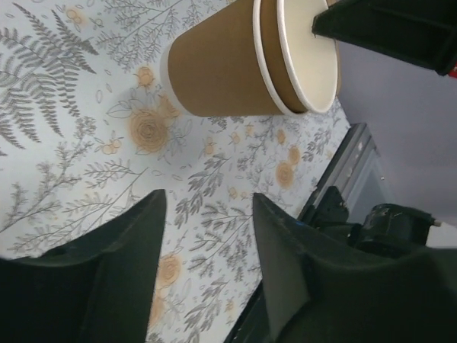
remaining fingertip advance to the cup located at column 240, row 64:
0.069 m
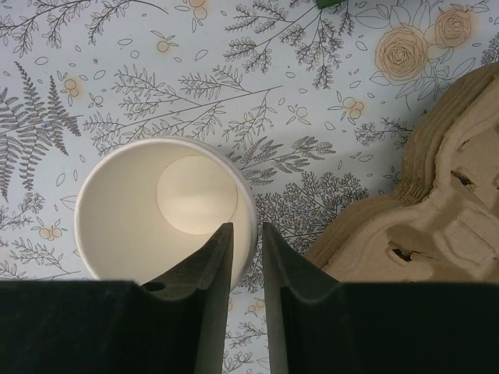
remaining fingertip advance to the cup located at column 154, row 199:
0.057 m
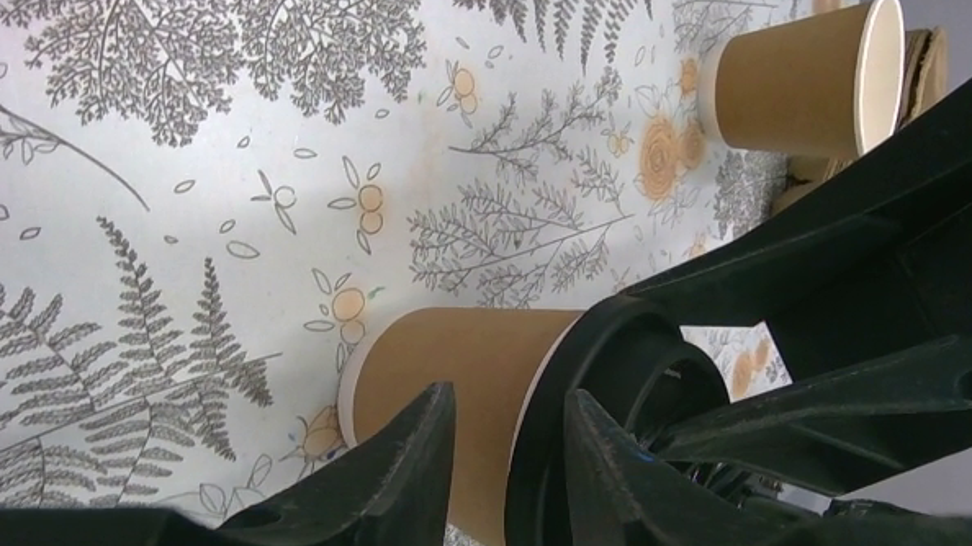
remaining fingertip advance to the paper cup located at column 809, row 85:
0.225 m
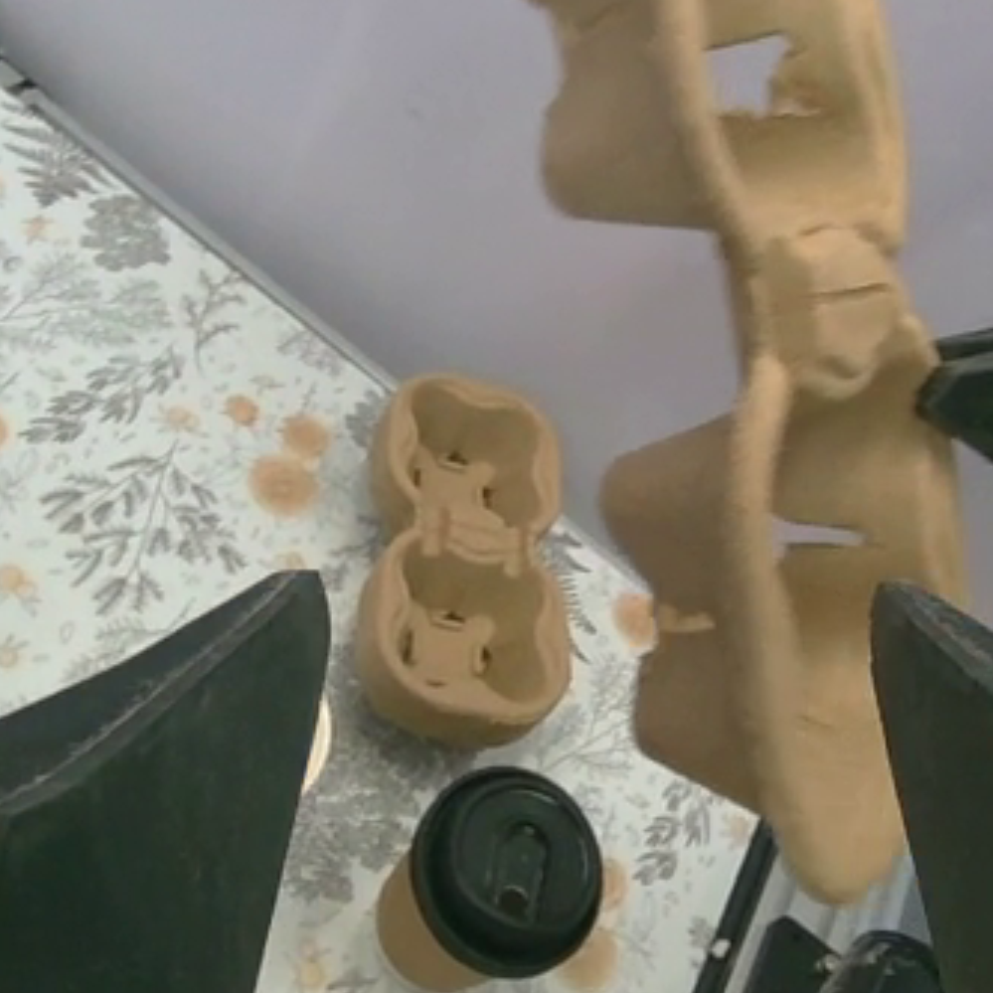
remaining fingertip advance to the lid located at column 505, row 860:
0.103 m
